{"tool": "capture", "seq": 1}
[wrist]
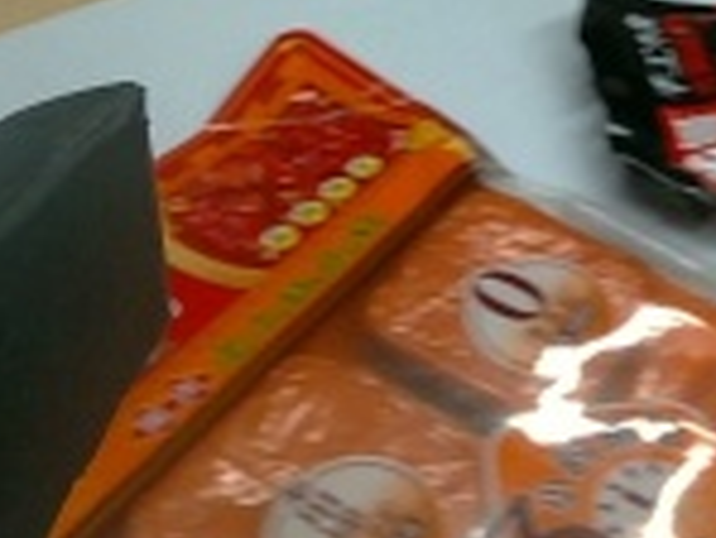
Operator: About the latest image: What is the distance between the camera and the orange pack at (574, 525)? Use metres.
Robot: 0.204
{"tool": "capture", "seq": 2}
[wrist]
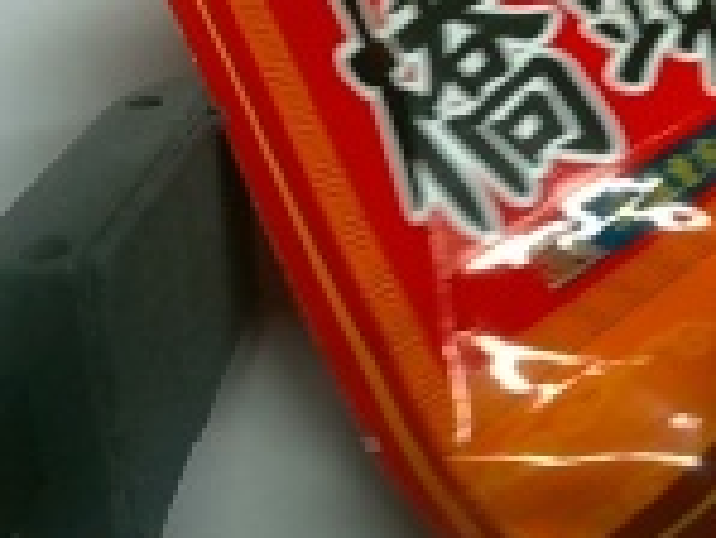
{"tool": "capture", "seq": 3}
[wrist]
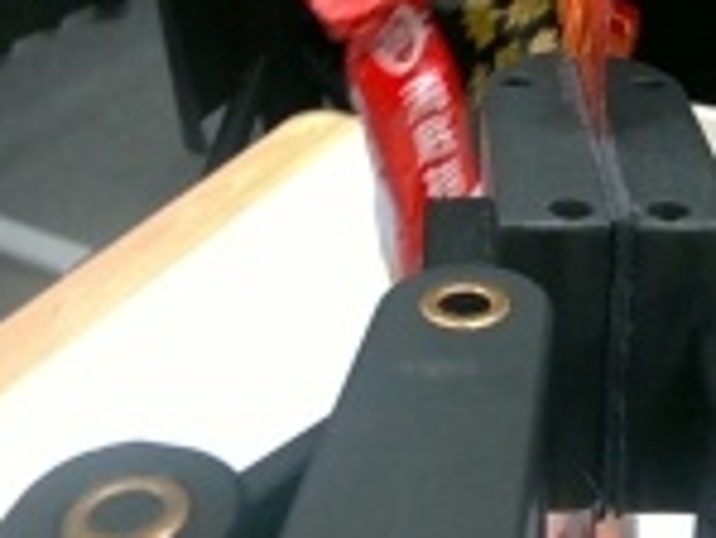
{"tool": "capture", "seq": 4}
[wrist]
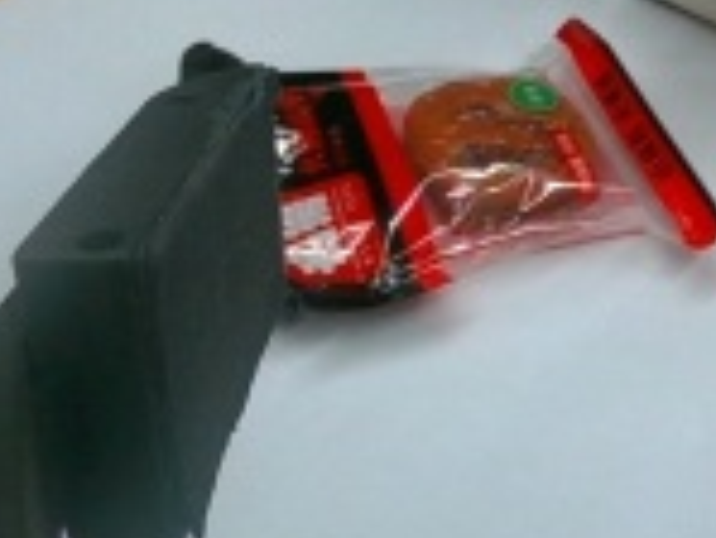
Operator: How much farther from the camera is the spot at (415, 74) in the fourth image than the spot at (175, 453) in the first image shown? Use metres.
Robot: 0.126
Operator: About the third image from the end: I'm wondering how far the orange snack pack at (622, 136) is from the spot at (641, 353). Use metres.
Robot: 0.028
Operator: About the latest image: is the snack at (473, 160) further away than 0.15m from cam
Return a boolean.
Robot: True
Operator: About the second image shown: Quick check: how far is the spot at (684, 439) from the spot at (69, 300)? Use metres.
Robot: 0.058
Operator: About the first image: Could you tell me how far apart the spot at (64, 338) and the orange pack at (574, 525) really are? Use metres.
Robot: 0.145
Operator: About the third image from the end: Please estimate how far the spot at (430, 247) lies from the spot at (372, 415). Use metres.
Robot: 0.020
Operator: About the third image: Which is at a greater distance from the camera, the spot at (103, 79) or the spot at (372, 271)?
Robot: spot at (103, 79)
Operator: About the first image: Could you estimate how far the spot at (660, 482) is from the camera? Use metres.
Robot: 0.209
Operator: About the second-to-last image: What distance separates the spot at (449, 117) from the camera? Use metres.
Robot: 0.425
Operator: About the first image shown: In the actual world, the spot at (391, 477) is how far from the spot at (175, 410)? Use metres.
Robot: 0.052
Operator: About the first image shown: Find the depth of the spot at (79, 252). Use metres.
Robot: 0.084
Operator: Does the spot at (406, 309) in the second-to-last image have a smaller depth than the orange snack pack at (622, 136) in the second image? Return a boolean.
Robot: True
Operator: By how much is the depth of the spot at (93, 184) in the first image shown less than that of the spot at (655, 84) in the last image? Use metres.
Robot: 0.287
